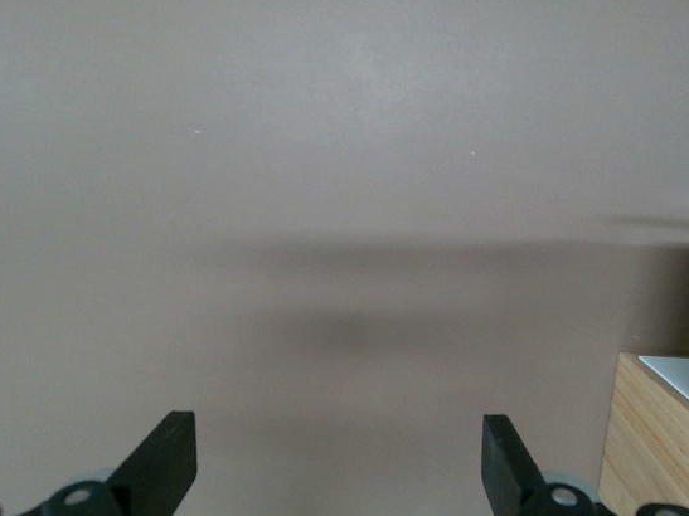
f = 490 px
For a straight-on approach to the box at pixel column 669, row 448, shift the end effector 0.28 m to the right and 0.15 m down.
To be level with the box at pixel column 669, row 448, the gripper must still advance 0.26 m.
